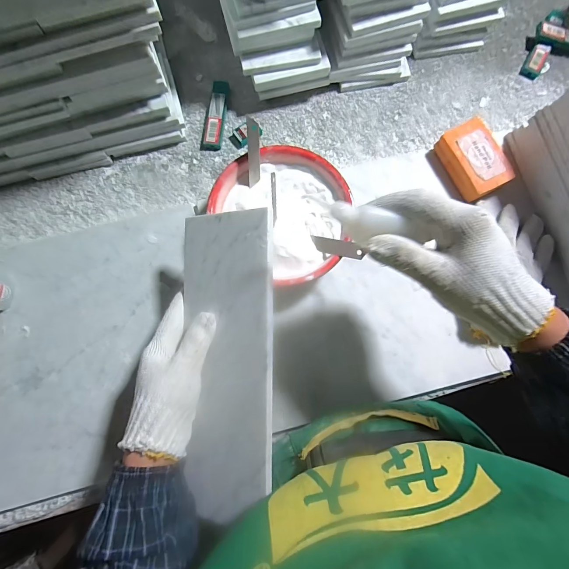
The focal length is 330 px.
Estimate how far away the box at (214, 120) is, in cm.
45.8
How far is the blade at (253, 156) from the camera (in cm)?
37.8
